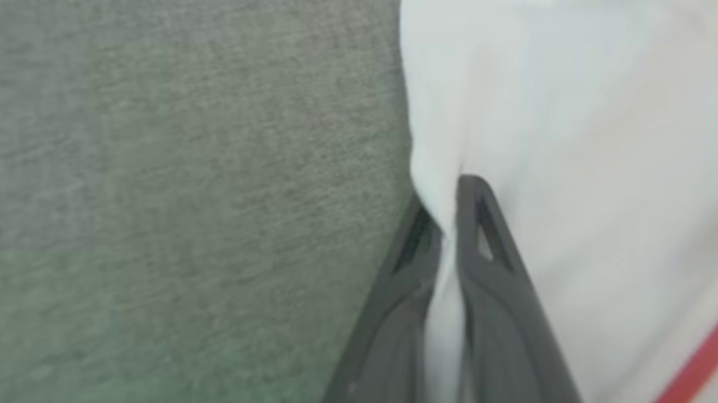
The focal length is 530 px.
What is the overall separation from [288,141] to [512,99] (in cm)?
4.8

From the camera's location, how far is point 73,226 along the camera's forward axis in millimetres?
105

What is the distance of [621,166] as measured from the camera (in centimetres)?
10.3

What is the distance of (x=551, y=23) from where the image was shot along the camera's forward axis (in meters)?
0.12

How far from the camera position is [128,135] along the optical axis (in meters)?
0.11

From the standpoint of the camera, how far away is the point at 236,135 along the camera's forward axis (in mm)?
110

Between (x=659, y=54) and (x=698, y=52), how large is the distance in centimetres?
1.1

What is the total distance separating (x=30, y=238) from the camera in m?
0.10

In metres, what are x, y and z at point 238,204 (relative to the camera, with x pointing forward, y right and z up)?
(0.105, -0.022, 0.000)

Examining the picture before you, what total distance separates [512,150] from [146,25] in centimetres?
8.3

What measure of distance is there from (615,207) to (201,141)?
8.4 cm

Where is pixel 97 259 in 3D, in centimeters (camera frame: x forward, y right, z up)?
(10.3, -4.7, -1.0)

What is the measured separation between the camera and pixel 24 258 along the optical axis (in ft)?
0.34

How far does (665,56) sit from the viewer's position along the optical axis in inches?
4.34

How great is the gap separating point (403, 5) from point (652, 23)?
0.193 feet

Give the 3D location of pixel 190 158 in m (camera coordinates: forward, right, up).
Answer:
(0.109, -0.032, 0.008)

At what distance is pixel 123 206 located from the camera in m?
0.11

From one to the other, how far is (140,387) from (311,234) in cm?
3.8
